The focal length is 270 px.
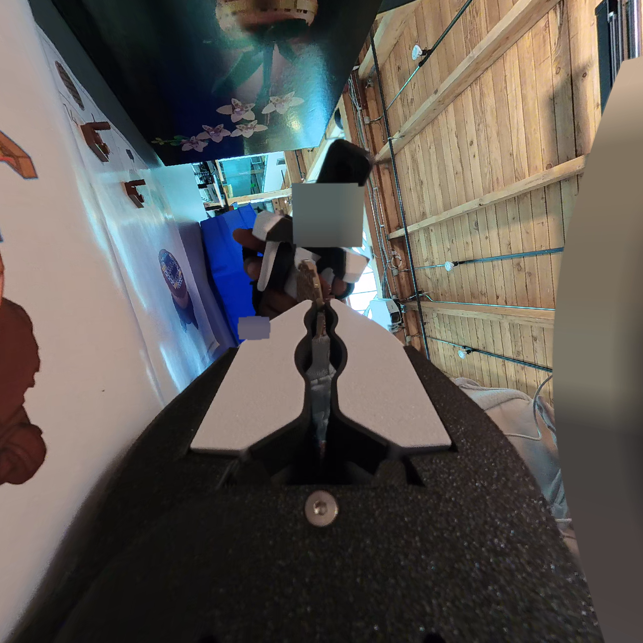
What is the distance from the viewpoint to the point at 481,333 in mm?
3659

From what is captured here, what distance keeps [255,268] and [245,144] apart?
195 mm

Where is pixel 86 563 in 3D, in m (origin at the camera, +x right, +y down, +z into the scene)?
(-0.041, 0.042, 0.047)

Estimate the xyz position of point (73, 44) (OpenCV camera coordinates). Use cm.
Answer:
(-13.9, -15.5, 15.1)

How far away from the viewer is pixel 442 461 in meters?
0.061

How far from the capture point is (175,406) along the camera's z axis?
0.075m

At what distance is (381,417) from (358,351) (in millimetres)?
28

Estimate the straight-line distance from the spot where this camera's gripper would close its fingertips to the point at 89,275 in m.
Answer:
0.094

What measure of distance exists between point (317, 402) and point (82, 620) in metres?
0.229

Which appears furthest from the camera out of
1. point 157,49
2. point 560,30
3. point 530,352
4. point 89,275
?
point 530,352

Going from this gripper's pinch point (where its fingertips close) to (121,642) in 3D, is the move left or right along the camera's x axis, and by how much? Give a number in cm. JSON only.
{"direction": "left", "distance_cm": 2.7}

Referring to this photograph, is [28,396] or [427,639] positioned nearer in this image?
[427,639]

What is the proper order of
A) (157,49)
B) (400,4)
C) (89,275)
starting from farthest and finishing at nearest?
(400,4) > (157,49) > (89,275)

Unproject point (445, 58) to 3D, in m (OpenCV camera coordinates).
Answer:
(1.444, -3.070, 3.148)

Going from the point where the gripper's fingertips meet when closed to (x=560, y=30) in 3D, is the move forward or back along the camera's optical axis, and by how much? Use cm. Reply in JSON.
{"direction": "forward", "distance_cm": 198.6}

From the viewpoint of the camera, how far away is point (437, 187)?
3.716 meters

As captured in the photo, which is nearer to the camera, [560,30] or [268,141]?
[268,141]

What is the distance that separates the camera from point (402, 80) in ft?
12.592

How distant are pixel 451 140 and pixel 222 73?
4074mm

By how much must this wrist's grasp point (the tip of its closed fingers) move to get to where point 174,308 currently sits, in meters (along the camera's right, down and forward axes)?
(-0.104, 0.000, 0.046)

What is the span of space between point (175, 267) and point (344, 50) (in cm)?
21.9

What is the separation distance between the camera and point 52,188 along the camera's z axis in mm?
77

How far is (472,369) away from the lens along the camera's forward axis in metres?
3.963

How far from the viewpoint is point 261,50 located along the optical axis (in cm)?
19.3

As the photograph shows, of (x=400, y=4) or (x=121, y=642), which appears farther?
(x=400, y=4)

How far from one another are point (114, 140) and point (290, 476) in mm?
232

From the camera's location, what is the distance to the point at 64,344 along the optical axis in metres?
0.070
